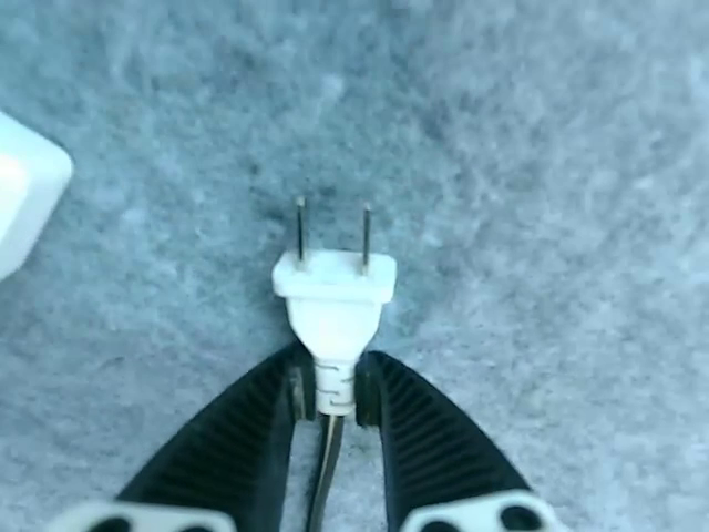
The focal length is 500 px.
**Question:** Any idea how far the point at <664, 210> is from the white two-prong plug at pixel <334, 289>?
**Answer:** 3.1 in

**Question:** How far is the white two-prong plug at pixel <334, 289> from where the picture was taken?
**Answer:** 4.1 in

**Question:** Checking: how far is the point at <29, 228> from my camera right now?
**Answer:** 4.3 in

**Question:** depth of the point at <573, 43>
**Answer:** 4.0 in

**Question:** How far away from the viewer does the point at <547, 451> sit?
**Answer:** 5.7 in

